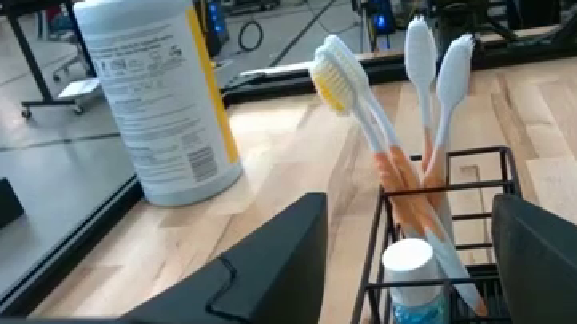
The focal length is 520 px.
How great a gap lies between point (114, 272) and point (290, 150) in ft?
0.700

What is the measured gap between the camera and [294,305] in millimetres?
80

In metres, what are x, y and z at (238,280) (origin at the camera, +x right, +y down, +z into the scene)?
(-0.006, 0.015, 0.071)

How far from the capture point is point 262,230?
0.088 metres

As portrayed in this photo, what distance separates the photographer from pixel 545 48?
25.69 inches

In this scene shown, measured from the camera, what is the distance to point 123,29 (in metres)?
0.476

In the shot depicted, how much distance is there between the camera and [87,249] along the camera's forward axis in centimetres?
51.9

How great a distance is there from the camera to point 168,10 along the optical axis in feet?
1.588

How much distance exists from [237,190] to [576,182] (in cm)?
32.2

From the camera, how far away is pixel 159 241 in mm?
499

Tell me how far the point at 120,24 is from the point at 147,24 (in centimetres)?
2.2

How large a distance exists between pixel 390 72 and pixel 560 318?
0.695 m

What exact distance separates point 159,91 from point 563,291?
0.472 metres

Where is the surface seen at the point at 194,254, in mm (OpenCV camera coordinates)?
(-78, 78, 467)

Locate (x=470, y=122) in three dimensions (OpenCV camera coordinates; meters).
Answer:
(0.197, -0.043, 0.537)

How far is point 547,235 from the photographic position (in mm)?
80

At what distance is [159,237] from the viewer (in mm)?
509
